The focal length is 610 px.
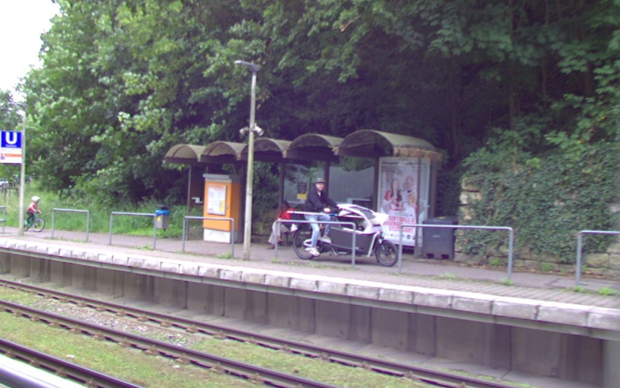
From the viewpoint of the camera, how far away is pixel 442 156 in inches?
589

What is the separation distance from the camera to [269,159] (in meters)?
16.1

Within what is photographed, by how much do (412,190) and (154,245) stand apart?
27.5ft

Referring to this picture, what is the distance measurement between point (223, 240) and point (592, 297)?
416 inches

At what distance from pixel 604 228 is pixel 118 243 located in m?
14.0

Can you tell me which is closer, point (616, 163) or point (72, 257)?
point (616, 163)

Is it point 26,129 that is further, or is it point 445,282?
point 26,129

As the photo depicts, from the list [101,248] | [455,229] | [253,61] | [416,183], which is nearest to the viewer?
[455,229]

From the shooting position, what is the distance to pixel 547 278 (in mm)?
11422

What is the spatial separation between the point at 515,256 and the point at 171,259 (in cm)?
799

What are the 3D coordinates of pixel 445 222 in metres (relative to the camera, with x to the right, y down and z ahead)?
(3.12, 0.63, 14.41)

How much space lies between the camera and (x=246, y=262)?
43.5ft

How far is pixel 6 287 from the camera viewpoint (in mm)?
16628

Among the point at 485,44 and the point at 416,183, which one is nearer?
the point at 485,44

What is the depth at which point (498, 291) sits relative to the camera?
32.7ft

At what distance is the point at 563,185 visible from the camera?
11741 mm

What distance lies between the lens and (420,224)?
44.0 ft

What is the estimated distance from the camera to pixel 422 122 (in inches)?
625

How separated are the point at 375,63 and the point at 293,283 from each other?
7.43 m

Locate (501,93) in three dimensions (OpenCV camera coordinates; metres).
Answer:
(4.87, -2.51, 15.93)

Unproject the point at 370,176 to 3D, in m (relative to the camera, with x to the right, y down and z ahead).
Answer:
(1.62, -0.45, 16.61)

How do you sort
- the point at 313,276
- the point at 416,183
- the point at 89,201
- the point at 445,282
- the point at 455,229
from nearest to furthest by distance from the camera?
1. the point at 445,282
2. the point at 313,276
3. the point at 455,229
4. the point at 416,183
5. the point at 89,201

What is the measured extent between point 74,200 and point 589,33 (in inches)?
848
